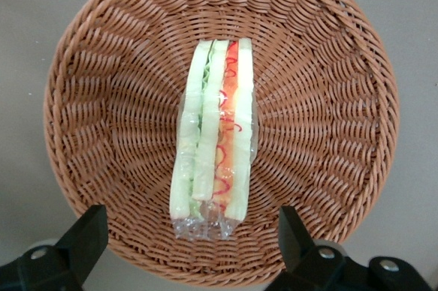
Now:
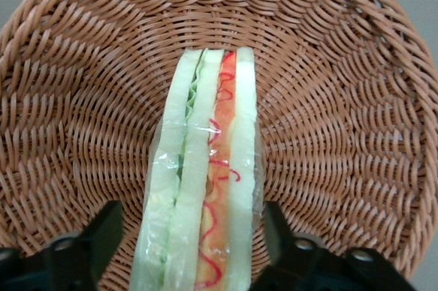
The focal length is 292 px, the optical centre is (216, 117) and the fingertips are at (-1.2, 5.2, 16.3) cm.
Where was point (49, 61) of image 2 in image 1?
[97, 51]
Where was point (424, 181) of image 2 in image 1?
[379, 136]
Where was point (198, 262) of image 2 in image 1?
[214, 180]
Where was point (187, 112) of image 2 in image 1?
[203, 85]
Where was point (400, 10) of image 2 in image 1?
[357, 9]
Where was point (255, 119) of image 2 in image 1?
[253, 91]
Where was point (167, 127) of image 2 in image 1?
[189, 96]
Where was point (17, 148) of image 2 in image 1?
[74, 118]
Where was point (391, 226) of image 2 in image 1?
[358, 172]
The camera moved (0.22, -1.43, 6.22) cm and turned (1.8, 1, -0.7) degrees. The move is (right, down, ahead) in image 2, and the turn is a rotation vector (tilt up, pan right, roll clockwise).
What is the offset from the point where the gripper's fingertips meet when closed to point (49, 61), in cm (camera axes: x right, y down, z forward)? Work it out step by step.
In image 1: (97, 51)
Lens distortion: small
Corrected for the turn = (97, 51) rotated by (-1.8, -1, 0.7) degrees = (93, 59)
Parallax in x = 93 - 49 = 44 px
Pixels from centre = 93 - 216 = -123 px
Depth = (focal length * move right - pixels from centre * move ahead) / parallax = (292 * 0.22 - (-123) * 6.22) / 44 = (64.24 - (-765.06)) / 44 = 829.3 / 44 = 18.8 cm
Right of the camera = (x - centre x) * depth / focal length = (49 - 216) * 18.8 / 292 = -10.8 cm
Down from the camera = (y - centre y) * depth / focal length = (61 - 117) * 18.8 / 292 = -3.6 cm
Offset = (right, down, depth) - fingertips = (-10.8, -3.6, 18.8) - (-1.2, 5.2, 16.3) = (-9.6, -8.8, 2.5) cm
Between the fingers? no
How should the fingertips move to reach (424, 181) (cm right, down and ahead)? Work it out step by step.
In image 1: (379, 136)
Lens distortion: small
Corrected for the turn = (379, 136) rotated by (-1.8, -1, 0.7) degrees = (372, 147)
Parallax in x = 372 - 424 = -52 px
Pixels from centre = 372 - 216 = 156 px
Depth = (focal length * move right - pixels from centre * move ahead) / parallax = (292 * 0.22 - 156 * 6.22) / (-52) = (64.24 - 970.32) / (-52) = -906.08 / (-52) = 17.4 cm
Right of the camera = (x - centre x) * depth / focal length = (424 - 216) * 17.4 / 292 = 12.4 cm
Down from the camera = (y - centre y) * depth / focal length = (181 - 117) * 17.4 / 292 = 3.8 cm
Offset = (right, down, depth) - fingertips = (12.4, 3.8, 17.4) - (-1.2, 5.2, 16.3) = (13.6, -1.4, 1.1) cm
Between the fingers? no
